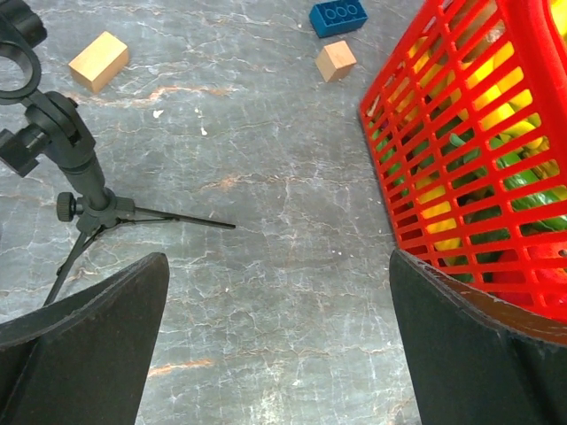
Input: For my depth test, please say which of pixel x=309, y=111 and pixel x=423, y=26 is the farther object.
Output: Looks like pixel x=309, y=111.
Input: Would you say pixel x=131, y=129 sits under 600 mm away from the camera? Answer yes or no.
Output: Yes
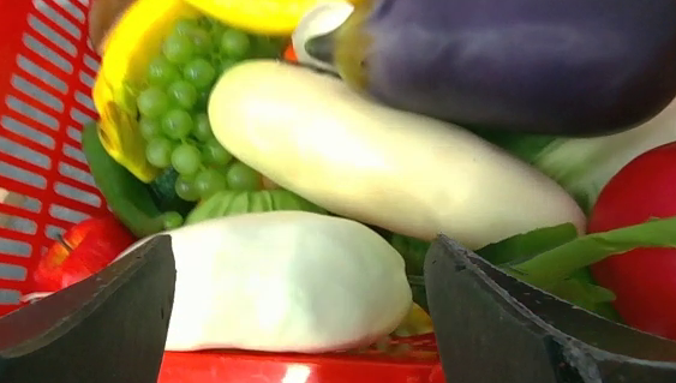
Input: For my depth test, please say which of pixel x=36, y=304 and pixel x=610, y=4 is the farther object.
Output: Looks like pixel x=610, y=4.
Input: Would you say pixel x=279, y=379 sits under 400 mm away from the camera? Answer yes or no.
Output: Yes
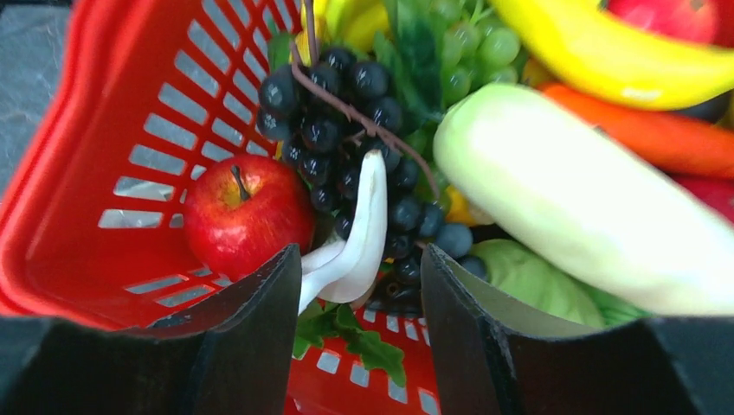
Input: For my depth test, please say which of pixel x=319, y=351 and pixel x=730, y=184 is the farther object.
Output: Looks like pixel x=730, y=184.
Input: Would you say pixel x=498, y=43 sits under 100 mm away from the camera? Answer yes or no.
Output: No
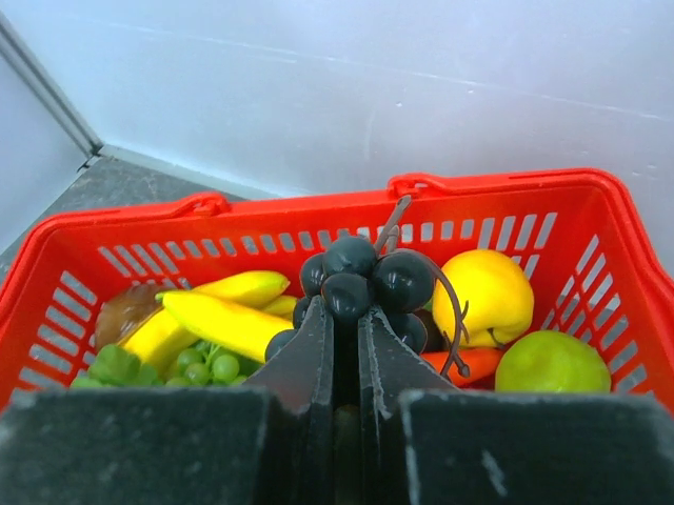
Input: For my depth test, please say which of pixel x=398, y=117 and pixel x=159, y=96 is the farther object.
Output: Looks like pixel x=159, y=96.
Input: Would you say pixel x=673, y=374 sits under 600 mm away from the camera? Answer yes or no.
Output: Yes
